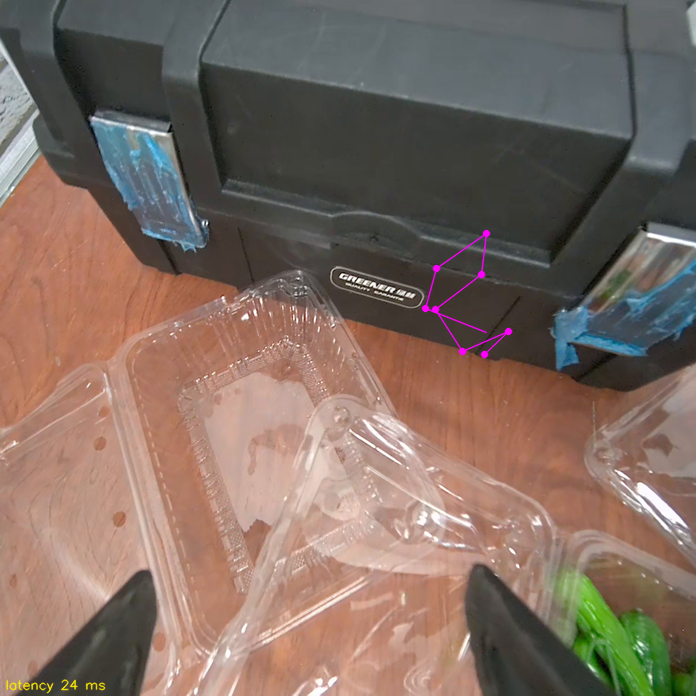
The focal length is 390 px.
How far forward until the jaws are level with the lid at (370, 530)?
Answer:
about 10.2 centimetres
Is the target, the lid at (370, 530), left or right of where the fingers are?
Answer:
right
